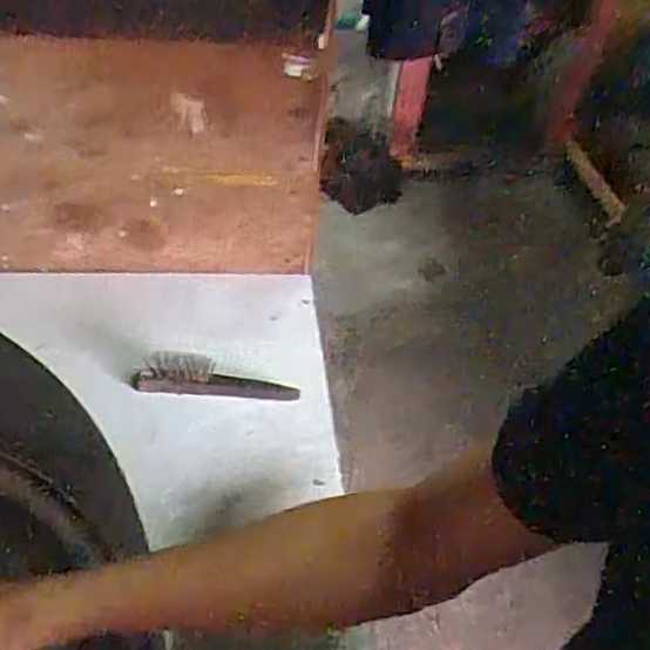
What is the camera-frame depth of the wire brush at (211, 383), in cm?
93.7
